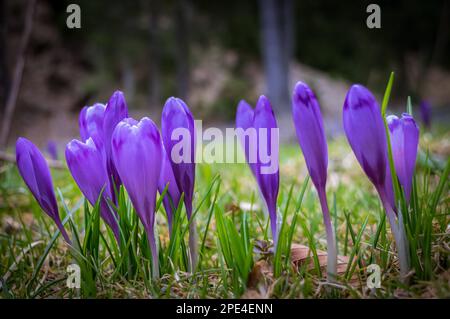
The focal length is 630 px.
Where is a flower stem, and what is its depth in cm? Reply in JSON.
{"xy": [329, 237], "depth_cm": 37.5}
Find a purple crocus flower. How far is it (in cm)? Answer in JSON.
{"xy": [314, 156], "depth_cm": 38.0}
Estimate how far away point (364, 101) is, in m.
0.369
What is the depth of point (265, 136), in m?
0.385
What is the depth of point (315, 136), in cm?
37.6
